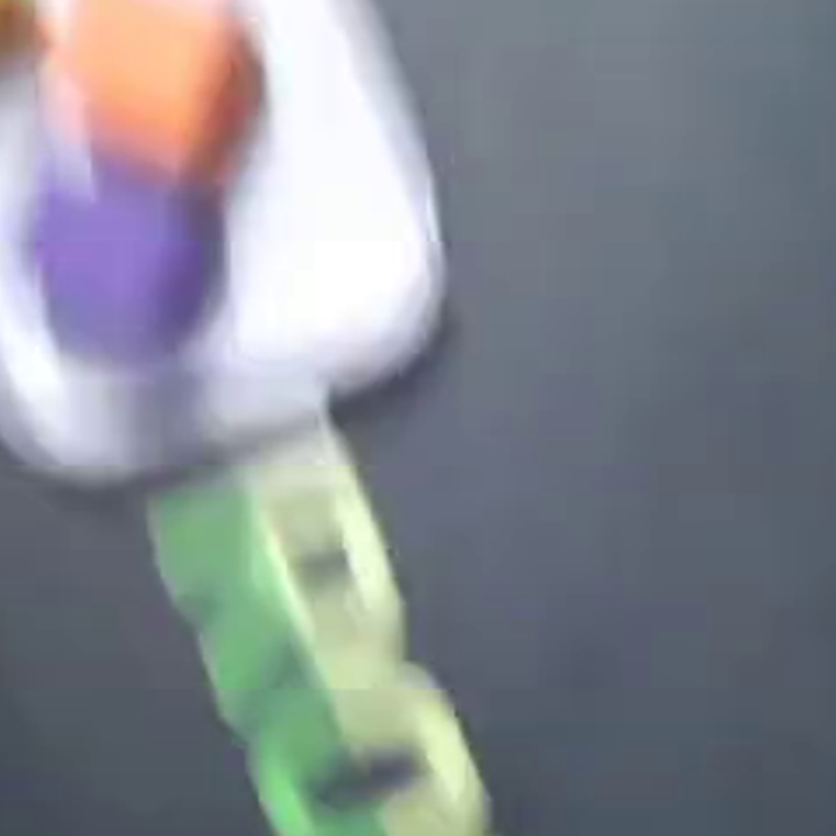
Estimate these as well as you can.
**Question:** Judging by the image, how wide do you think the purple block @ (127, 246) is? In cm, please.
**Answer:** ~3.2 centimetres

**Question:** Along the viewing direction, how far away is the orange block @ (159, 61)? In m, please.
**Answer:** ~0.202 metres

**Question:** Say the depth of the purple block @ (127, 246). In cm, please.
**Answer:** ~21.1 centimetres

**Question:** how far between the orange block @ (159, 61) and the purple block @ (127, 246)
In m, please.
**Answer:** ~0.030 metres

